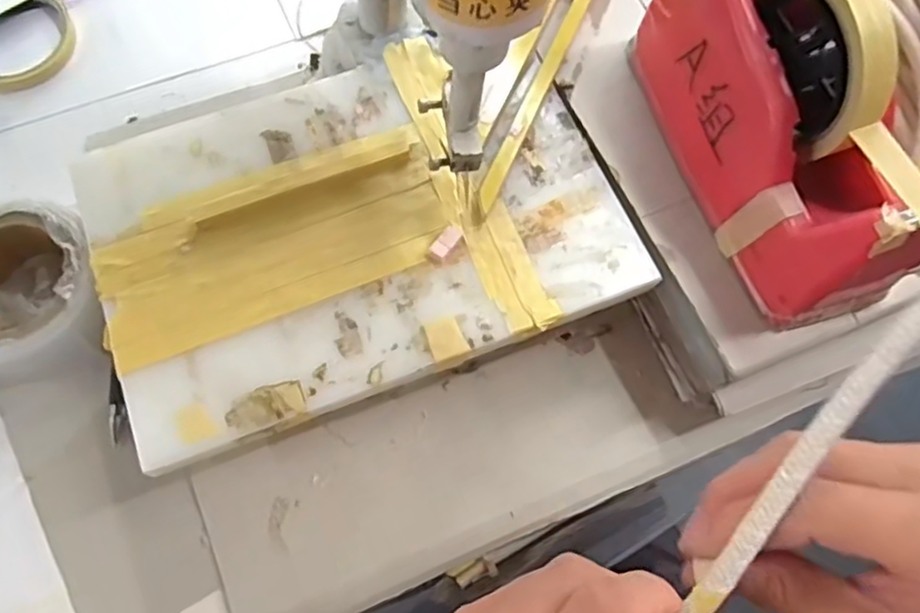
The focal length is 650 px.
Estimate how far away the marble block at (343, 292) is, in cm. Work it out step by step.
Opposite edges: (110, 354), (603, 174)
Actual size ≈ 30.5 cm
Size in pixels = √((603 - 110)² + (354 - 174)²) = 525 px
Depth = focal length · actual size / size in pixels = 650 · 30.5 / 525 = 37.8 cm
